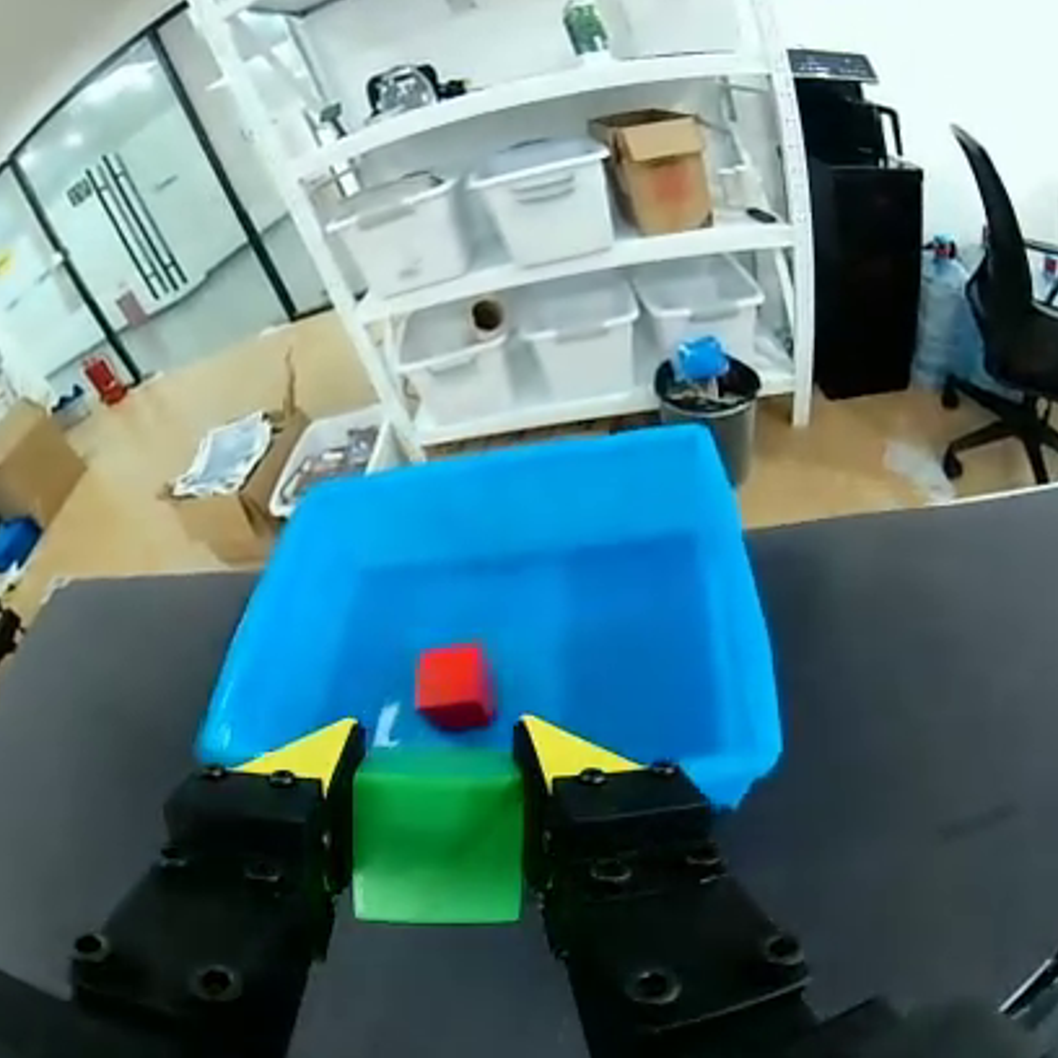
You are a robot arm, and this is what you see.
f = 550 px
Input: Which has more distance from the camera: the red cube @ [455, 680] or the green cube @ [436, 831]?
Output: red cube
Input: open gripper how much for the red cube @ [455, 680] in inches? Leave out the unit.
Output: 1.3
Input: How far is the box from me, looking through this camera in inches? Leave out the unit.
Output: 10.2
